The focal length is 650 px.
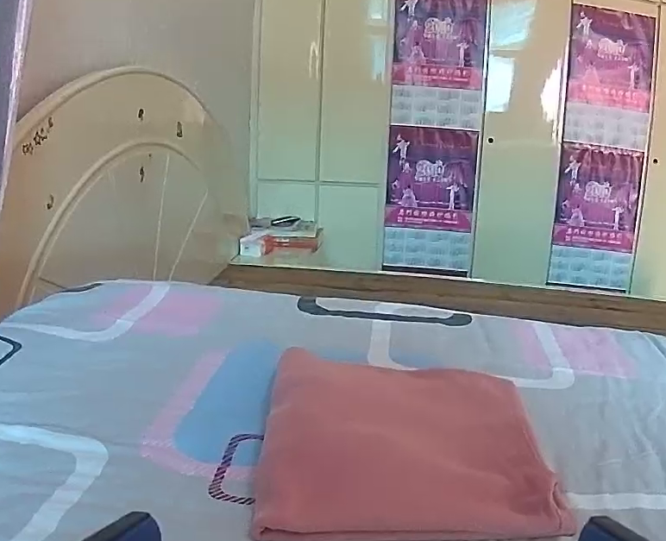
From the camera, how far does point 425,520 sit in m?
0.464

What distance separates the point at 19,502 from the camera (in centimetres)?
46.5

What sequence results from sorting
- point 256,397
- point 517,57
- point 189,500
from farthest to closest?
1. point 517,57
2. point 256,397
3. point 189,500

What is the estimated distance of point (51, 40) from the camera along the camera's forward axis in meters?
1.271

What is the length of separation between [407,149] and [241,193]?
2.485 ft

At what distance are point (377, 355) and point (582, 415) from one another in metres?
0.263

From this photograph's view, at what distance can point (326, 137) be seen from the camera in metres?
2.855

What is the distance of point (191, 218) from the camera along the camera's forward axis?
82.21 inches

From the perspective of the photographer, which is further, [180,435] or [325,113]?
[325,113]

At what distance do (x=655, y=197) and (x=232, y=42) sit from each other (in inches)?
78.13

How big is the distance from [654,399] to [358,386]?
358 mm

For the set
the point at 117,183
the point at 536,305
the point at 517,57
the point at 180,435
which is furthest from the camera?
the point at 517,57

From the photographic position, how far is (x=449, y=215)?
2861 mm

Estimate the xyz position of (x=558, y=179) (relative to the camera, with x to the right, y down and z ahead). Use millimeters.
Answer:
(1004, -433, 2751)

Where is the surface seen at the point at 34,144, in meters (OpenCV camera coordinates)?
(-0.605, -0.272, 1.189)

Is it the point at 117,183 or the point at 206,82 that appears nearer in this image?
the point at 117,183

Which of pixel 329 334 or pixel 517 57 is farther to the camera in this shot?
pixel 517 57

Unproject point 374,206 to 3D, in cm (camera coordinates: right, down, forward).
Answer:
(18.7, -29.1, 290.1)

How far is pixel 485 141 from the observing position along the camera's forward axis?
9.059ft

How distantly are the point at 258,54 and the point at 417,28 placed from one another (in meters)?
0.714

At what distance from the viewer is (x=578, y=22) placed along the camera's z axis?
100.68 inches

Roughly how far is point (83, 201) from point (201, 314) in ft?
2.212

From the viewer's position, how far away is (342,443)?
0.548 m
